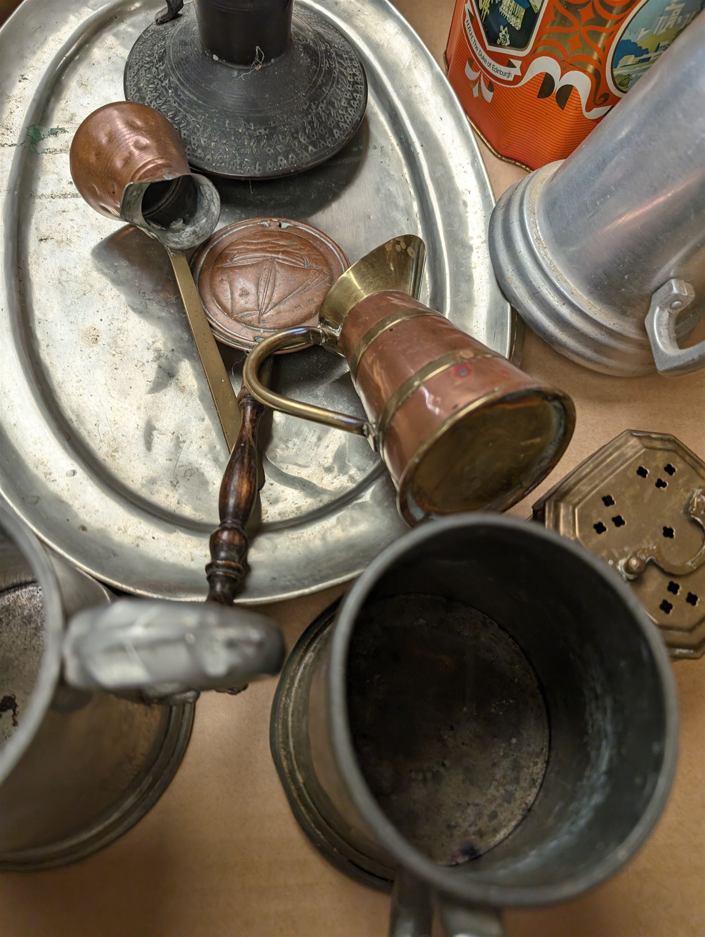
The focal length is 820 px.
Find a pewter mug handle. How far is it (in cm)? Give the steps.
Pixel: (169, 649)
Endpoints: (63, 651), (284, 647)
Size in pixels = √((284 − 63)² + (651 − 647)²) = 221 px
Physical size ≈ 5.9 cm
Distance from the camera = focal length × physical size ÷ size in pixels = 820 × 5.9 ÷ 221 = 21.9 cm
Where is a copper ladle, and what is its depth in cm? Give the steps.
Pixel: (160, 208)
Endpoints: (109, 104), (236, 439)
Size in pixels = √((236 − 109)² + (439 − 104)²) = 358 px
Physical size ≈ 15.1 cm
Distance from the camera = focal length × physical size ÷ size in pixels = 820 × 15.1 ÷ 358 = 34.6 cm
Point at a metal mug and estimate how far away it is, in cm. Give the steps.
Pixel: (428, 392)
Endpoints: (324, 302), (535, 484)
Size in pixels = √((535 − 324)² + (484 − 302)²) = 279 px
Physical size ≈ 10.3 cm
Distance from the camera = focal length × physical size ÷ size in pixels = 820 × 10.3 ÷ 279 = 30.3 cm
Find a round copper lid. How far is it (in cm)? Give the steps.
Pixel: (264, 278)
Endpoints: (204, 303), (339, 248)
Size in pixels = √((339 − 204)² + (303 − 248)²) = 146 px
Physical size ≈ 6.5 cm
Distance from the camera = focal length × physical size ÷ size in pixels = 820 × 6.5 ÷ 146 = 36.5 cm
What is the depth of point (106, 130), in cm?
34.2
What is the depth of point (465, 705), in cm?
32.1
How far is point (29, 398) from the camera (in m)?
0.352
